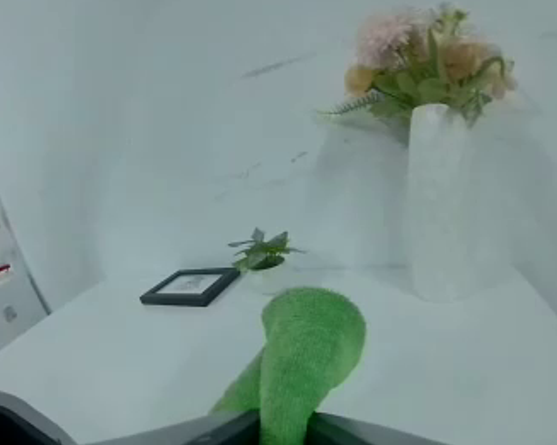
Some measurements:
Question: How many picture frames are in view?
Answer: One

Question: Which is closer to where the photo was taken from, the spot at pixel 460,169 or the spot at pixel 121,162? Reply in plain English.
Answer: Of the two, the spot at pixel 460,169 and the spot at pixel 121,162, the one nearest the camera is the spot at pixel 460,169.

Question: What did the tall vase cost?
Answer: Can't tell from the photo

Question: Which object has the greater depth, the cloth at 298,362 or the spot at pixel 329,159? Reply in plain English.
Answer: Ranking the cloth at 298,362 and the spot at pixel 329,159 by depth, the farther comes out as the spot at pixel 329,159.

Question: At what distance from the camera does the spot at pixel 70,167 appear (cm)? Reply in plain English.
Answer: The photo places the spot at pixel 70,167 at a depth of 58.6cm.

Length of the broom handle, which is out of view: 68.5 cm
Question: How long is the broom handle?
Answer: The broom handle is 68.5 cm long.

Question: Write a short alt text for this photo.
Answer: Gripper holding a green cloth over a white surface

